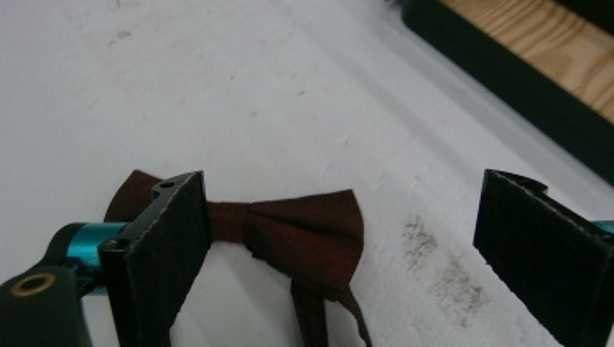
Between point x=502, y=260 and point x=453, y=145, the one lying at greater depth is point x=453, y=145.
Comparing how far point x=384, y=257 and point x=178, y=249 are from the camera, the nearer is point x=178, y=249.
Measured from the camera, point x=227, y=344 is 15.1 centimeters away.
